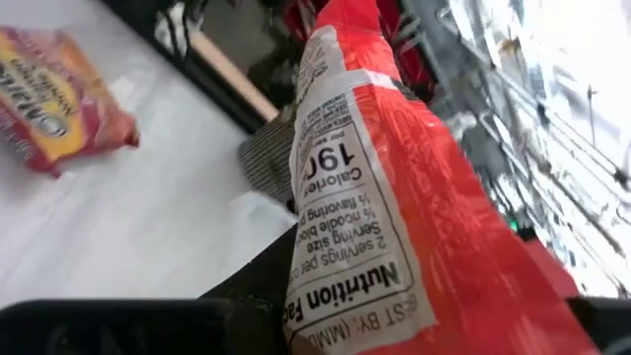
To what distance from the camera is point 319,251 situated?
62 mm

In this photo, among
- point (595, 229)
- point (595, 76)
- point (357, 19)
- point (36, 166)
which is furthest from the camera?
point (595, 229)

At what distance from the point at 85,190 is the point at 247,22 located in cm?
374.8

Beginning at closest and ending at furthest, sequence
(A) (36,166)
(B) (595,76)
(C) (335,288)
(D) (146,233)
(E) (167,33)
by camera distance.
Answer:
(C) (335,288) < (A) (36,166) < (D) (146,233) < (E) (167,33) < (B) (595,76)

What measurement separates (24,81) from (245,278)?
294mm

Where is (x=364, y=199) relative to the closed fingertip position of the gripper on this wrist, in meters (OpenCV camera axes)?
(-0.001, -0.014, -0.045)

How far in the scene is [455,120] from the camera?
3312 millimetres

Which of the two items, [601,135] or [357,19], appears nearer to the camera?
[357,19]

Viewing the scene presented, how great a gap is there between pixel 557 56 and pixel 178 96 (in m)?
4.575

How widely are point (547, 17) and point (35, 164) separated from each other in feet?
15.461

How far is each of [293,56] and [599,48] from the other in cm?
311.6

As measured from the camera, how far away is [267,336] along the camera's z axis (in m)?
0.054

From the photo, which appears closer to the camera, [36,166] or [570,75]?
[36,166]

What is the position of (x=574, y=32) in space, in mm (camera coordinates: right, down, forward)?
(2740, -1574, 3370)

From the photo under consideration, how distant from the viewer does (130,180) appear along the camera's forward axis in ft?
1.080

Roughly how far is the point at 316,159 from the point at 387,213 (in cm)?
2.3

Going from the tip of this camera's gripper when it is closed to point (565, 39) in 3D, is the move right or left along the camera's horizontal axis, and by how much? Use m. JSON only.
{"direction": "right", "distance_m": 2.739}

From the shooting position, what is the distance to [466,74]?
467.2cm

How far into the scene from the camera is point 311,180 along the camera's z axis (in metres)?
0.073

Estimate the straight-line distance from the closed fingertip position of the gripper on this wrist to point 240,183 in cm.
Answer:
40.7

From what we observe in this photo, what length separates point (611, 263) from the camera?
12.326ft

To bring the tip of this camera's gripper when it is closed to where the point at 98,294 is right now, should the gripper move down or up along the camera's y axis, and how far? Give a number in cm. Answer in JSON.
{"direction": "down", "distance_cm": 7.3}

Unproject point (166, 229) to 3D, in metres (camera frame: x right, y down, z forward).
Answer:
(-0.161, 0.053, 0.338)

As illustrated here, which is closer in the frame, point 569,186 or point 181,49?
point 181,49

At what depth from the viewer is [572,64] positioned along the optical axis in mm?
3559

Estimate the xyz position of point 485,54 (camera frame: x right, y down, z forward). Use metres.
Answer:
(2.360, -1.752, 4.439)

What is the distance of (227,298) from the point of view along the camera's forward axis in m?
0.058
